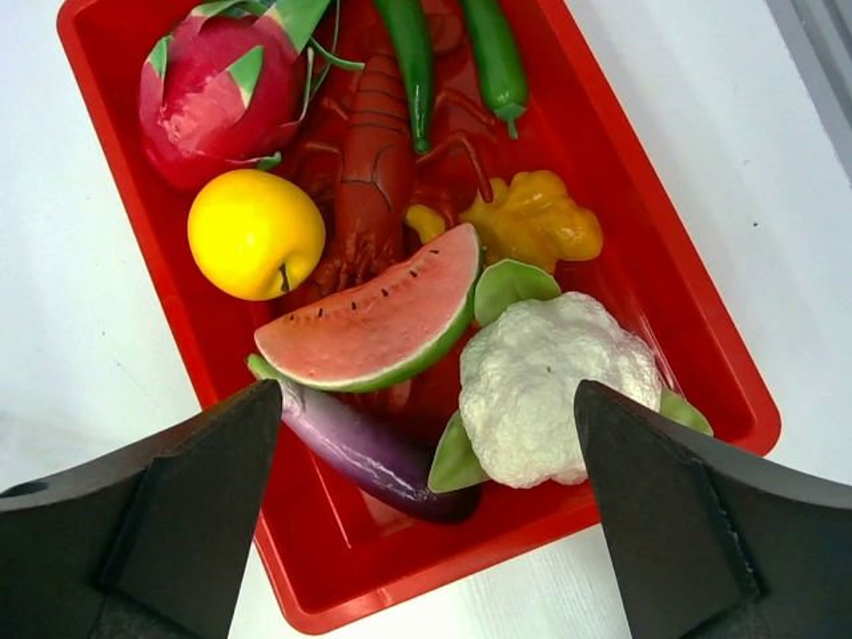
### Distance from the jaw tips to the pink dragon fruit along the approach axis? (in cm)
22.3 centimetres along the approach axis.

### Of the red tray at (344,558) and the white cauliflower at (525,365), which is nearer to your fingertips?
The white cauliflower.

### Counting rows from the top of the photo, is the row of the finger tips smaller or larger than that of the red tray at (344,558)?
The row number is smaller for the finger tips.

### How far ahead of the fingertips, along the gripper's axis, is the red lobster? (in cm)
19.4 centimetres from the fingertips.

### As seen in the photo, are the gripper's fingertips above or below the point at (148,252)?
In the photo, the gripper's fingertips are below the point at (148,252).

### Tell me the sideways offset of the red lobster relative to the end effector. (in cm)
About 3.1 centimetres to the left, I think.

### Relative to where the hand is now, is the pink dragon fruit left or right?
From what I can see, left.

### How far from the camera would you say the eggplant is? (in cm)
Estimated at 31.7 centimetres.

